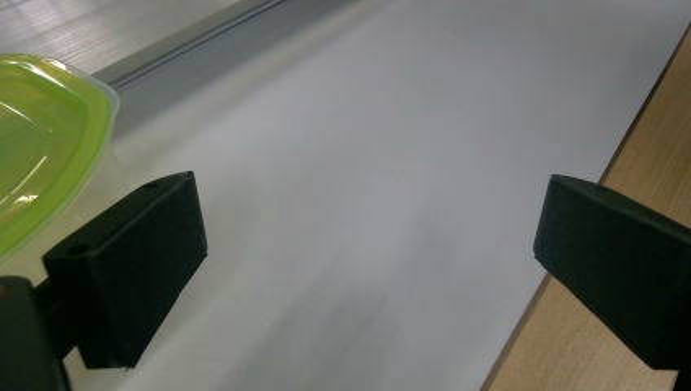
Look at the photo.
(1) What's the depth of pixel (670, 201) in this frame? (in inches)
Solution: Measured from the camera, pixel (670, 201) is 7.1 inches away.
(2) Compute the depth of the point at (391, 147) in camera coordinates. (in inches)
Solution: The point at (391, 147) has a depth from the camera of 7.4 inches.
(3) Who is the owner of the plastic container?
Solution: Cannot be determined from the photo.
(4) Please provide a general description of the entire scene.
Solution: The view looks down on a mostly empty pale surface, with two dark gripper fingers reaching in from the left and right sides. A translucent container with a green lid is partly visible at the left edge. A wood-grained surface runs along the right side, and a light-coloured streaked surface appears at the upper left.
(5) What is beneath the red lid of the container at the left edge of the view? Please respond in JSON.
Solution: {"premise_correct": false, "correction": "The lid is green, not red.", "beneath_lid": "a translucent container body"}
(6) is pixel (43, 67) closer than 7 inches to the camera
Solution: yes
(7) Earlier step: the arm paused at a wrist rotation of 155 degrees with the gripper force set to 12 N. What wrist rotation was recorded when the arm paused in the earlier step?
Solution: The recorded wrist rotation was 155 degrees.
